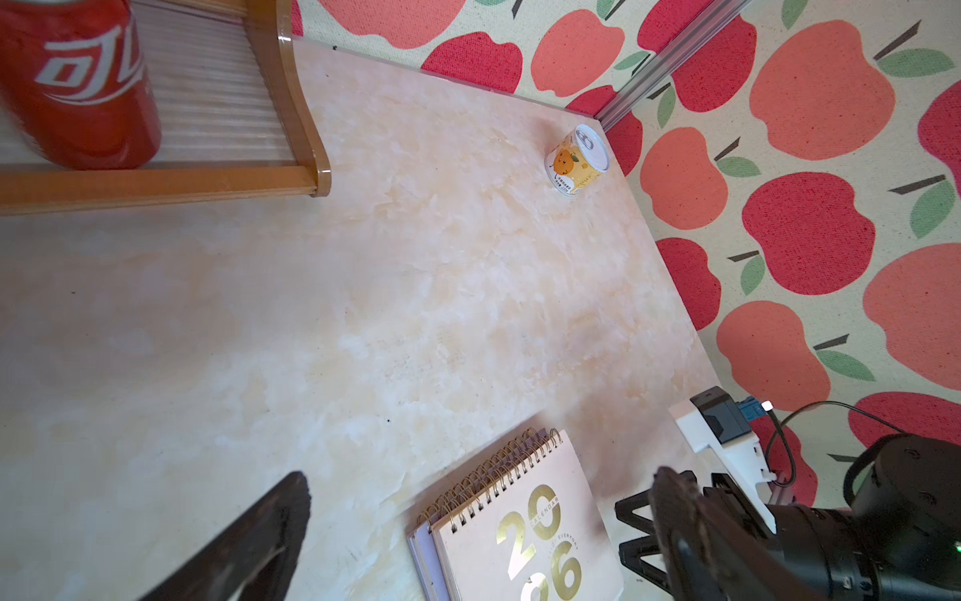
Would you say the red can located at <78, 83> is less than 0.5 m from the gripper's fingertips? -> yes
